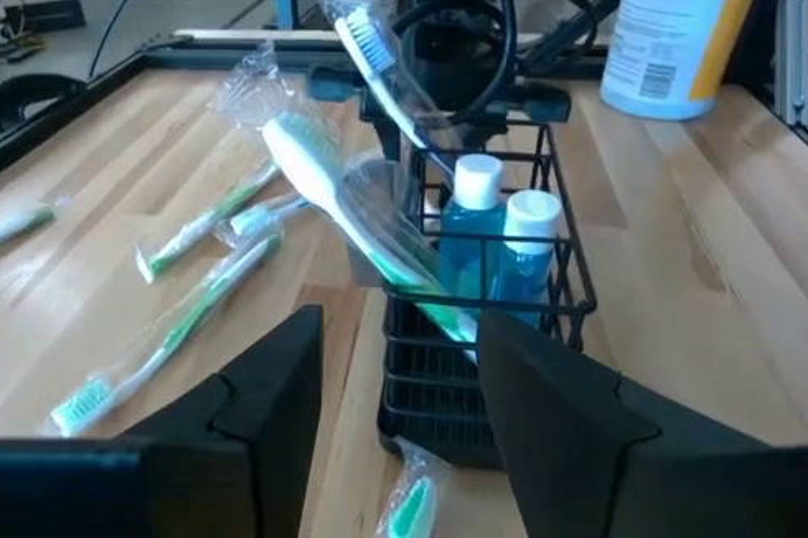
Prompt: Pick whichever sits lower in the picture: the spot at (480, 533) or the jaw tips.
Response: The spot at (480, 533)

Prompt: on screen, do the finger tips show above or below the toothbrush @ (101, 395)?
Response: Above

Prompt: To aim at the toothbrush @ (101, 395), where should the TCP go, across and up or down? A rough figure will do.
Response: 138 mm to the left / 109 mm down

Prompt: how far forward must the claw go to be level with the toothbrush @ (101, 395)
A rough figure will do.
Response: About 132 mm

